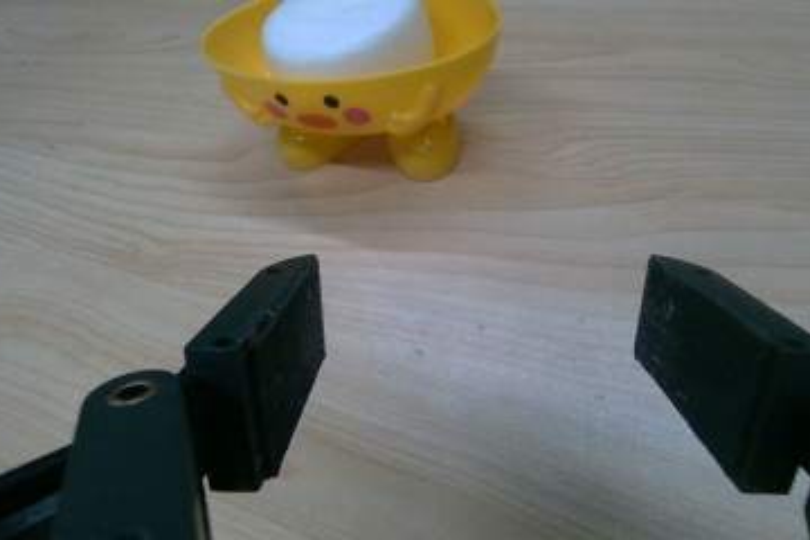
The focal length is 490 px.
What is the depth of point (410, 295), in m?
0.18
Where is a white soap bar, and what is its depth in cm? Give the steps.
Pixel: (329, 39)
Edge pixels: (264, 39), (430, 39)
Apparent size = 430 − 264 = 166 px
Physical size ≈ 6.2 cm
Depth = focal length × physical size / apparent size = 490 × 6.2 / 166 = 18.3 cm
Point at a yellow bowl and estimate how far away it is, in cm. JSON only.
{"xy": [392, 102], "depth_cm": 17.3}
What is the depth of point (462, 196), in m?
0.20
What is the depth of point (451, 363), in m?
0.16
